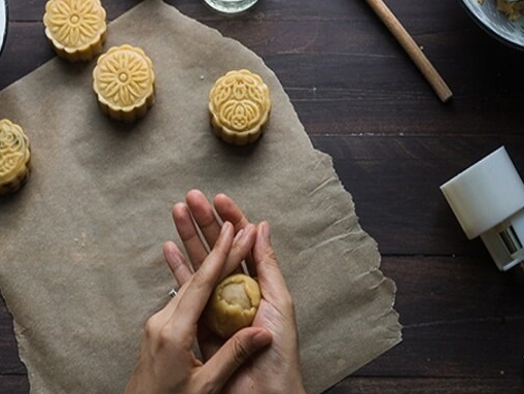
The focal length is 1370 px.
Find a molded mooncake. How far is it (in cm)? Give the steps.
Pixel: (125, 83)
Opposite edges: (120, 45), (129, 122)
Apparent span = √((129 - 120)² + (122 - 45)²) = 78 px
True span ≈ 5.9 cm
Distance from the camera = focal length × true span / apparent span = 1370 × 5.9 / 78 = 103.6 cm
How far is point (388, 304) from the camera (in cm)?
103.3
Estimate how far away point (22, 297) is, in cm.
104.3
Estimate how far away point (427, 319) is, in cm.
103.5
